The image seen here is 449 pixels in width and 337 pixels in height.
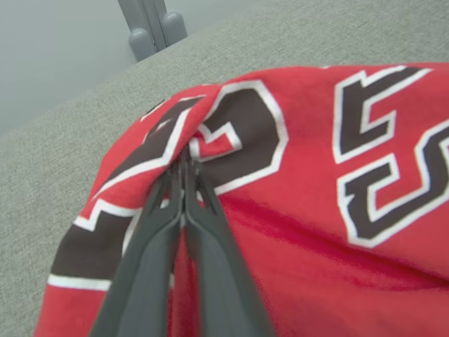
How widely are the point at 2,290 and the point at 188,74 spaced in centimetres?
18.7

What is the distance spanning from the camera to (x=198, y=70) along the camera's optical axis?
0.232m

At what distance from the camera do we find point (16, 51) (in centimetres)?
41.0

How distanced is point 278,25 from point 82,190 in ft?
0.668

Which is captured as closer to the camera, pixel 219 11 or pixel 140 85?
pixel 140 85

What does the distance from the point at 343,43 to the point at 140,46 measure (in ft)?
1.293

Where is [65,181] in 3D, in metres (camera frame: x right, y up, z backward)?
(-0.102, -0.009, -0.181)

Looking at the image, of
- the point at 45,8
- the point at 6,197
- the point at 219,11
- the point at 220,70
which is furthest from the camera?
the point at 219,11

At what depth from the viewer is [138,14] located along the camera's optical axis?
19.11 inches

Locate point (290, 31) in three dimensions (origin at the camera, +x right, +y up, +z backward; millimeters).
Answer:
(52, 109, -244)

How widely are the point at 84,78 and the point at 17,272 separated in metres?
0.441

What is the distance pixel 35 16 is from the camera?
394mm

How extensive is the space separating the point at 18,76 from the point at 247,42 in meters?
0.407

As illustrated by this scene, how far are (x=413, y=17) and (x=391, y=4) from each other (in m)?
0.024

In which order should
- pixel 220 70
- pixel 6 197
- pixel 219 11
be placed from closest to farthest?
pixel 6 197, pixel 220 70, pixel 219 11

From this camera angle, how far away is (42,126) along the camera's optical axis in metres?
0.223

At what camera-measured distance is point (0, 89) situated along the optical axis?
1.422 ft

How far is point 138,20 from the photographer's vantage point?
0.493m

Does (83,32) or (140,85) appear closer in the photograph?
(140,85)

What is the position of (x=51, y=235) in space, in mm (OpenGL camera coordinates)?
(-99, -39, -161)

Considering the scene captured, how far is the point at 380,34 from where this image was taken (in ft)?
0.735

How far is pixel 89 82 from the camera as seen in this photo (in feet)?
1.689

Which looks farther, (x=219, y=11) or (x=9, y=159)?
(x=219, y=11)
